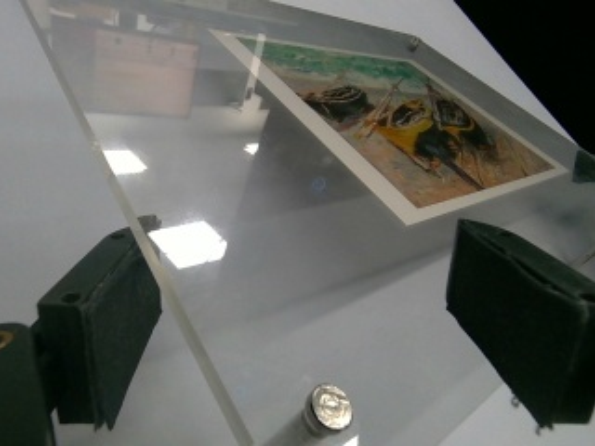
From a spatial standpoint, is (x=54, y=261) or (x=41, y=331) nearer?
(x=41, y=331)

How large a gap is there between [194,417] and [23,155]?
0.103 meters

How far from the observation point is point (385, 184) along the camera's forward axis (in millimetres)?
141

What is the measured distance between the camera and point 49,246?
4.67 inches

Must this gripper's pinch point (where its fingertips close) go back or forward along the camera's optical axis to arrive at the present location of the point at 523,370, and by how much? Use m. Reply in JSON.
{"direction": "back", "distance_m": 0.037}

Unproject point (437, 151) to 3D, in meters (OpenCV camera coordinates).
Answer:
(0.063, -0.032, 0.189)

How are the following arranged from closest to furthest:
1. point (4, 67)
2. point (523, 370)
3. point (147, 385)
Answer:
point (523, 370) < point (147, 385) < point (4, 67)

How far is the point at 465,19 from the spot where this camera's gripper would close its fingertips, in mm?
571

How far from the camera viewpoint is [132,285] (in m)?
0.075

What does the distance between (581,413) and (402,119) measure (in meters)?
0.153

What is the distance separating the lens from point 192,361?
113mm

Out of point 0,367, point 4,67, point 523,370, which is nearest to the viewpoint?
point 0,367

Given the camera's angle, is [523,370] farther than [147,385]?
No

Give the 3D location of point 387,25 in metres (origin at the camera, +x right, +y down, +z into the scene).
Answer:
(0.083, -0.185, 0.386)

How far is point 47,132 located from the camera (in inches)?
5.44

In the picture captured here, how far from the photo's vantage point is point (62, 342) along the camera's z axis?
0.196 ft

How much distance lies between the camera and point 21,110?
0.450 ft

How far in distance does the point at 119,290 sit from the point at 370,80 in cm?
19.6

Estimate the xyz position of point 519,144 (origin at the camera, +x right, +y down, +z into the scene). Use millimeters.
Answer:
(128, -46, 245)

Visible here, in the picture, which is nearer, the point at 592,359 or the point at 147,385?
the point at 592,359

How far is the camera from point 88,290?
2.45 inches

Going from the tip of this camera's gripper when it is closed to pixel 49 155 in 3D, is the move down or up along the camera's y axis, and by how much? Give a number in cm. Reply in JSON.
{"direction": "up", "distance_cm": 3.2}

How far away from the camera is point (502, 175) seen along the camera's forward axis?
0.661 feet

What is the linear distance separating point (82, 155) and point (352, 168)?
98 millimetres

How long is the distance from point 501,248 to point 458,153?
0.124 m

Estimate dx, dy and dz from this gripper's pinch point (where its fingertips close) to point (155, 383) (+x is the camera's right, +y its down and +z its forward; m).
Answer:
(-0.041, 0.040, 0.002)

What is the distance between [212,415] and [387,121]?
0.145 meters
